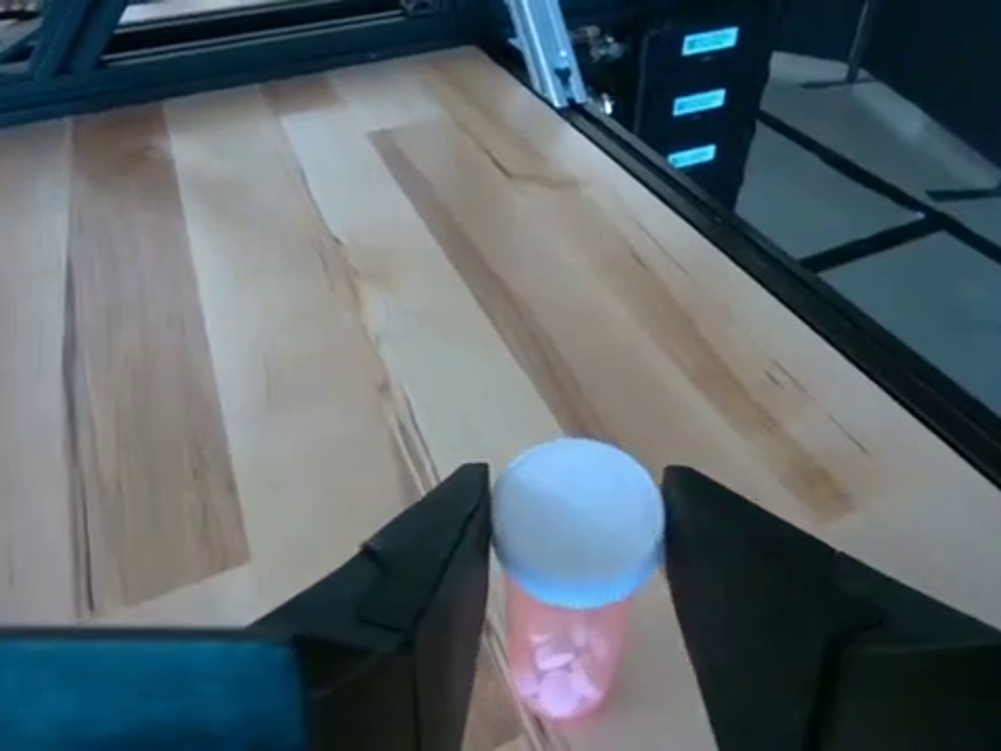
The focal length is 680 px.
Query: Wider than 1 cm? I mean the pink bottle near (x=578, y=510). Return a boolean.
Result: True
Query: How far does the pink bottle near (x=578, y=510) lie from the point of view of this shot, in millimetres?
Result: About 98 mm from the camera.
